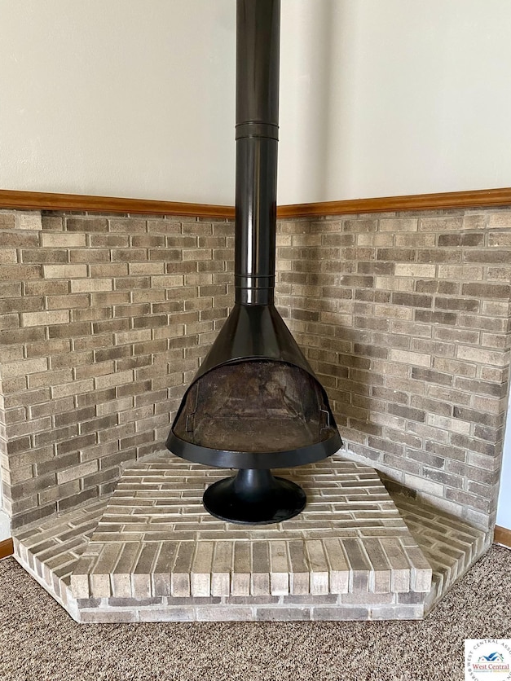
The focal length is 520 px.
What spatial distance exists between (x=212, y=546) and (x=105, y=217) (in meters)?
1.36

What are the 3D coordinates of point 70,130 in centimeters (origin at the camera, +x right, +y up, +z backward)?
(-72, 82, -203)

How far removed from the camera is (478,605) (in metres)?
1.77

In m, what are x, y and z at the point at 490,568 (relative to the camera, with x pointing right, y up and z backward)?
(0.88, -0.86, -1.97)

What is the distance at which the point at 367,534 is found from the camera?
6.06 feet

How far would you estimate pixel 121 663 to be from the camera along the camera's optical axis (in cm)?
153

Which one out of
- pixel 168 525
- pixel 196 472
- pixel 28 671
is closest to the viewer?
pixel 28 671

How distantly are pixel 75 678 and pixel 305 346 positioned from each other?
5.59 feet

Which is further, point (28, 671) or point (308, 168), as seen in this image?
point (308, 168)

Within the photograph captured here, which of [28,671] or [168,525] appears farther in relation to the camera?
[168,525]

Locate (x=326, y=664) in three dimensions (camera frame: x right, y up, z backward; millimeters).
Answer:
(207, -947, -1526)

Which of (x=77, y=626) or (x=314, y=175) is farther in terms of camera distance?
(x=314, y=175)

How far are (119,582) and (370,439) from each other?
1.28 metres

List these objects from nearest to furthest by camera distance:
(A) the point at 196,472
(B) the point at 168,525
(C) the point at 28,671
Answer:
1. (C) the point at 28,671
2. (B) the point at 168,525
3. (A) the point at 196,472

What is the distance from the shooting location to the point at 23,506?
6.65 feet

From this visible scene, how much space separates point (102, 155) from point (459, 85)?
1.43m

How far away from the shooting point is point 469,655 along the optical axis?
5.11ft

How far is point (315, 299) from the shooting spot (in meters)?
2.60

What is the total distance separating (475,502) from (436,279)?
905 millimetres

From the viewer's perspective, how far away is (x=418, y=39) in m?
2.10

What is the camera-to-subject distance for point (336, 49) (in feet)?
7.82

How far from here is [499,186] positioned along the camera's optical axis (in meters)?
1.93

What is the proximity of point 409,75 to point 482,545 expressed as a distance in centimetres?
191
